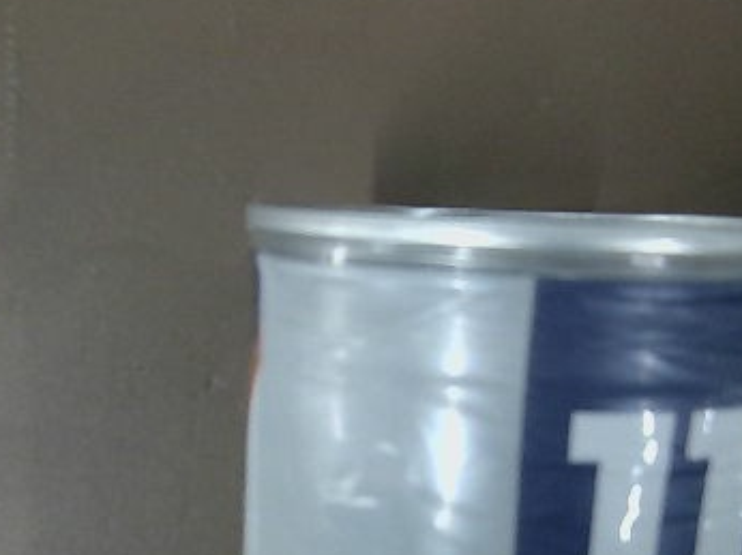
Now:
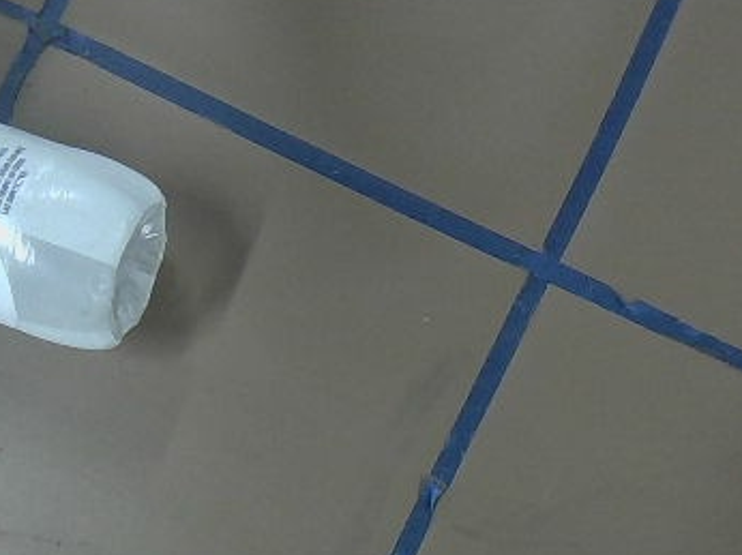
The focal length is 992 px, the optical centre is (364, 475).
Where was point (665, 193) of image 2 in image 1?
out of view
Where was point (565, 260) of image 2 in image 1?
out of view
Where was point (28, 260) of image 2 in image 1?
out of view
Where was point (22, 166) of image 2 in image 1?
out of view
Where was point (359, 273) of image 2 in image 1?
out of view
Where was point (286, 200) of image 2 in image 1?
out of view
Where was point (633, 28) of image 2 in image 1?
out of view
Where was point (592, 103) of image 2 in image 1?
out of view
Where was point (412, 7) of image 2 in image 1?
out of view
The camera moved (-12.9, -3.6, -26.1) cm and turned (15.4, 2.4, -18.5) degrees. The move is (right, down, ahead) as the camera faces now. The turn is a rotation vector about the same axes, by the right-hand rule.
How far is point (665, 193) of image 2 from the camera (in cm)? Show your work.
Same point in image 1: out of view, so can't triangulate
Depth ≈ 43.1 cm
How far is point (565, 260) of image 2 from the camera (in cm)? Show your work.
Same point in image 1: out of view, so can't triangulate
Depth ≈ 43.1 cm
